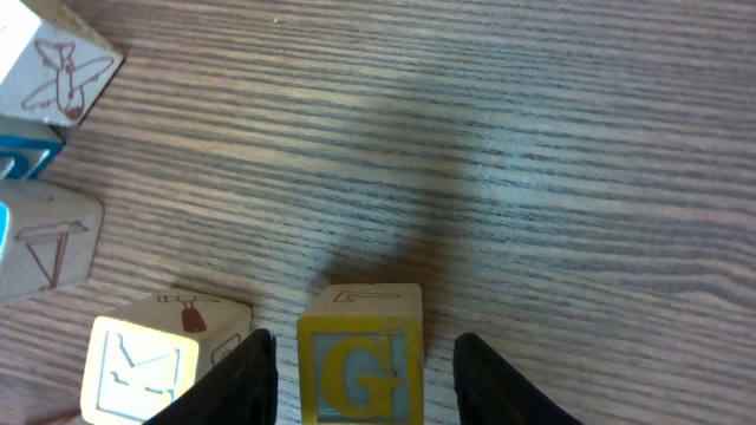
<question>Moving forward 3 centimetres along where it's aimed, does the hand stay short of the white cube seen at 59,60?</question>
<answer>Yes.</answer>
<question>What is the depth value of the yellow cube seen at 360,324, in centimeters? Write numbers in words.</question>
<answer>Eight centimetres.</answer>
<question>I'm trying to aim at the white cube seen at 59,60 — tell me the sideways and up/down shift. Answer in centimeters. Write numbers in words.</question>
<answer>Nine centimetres left, then seven centimetres up.</answer>
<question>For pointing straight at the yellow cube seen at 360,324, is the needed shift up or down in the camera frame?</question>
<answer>Up.</answer>
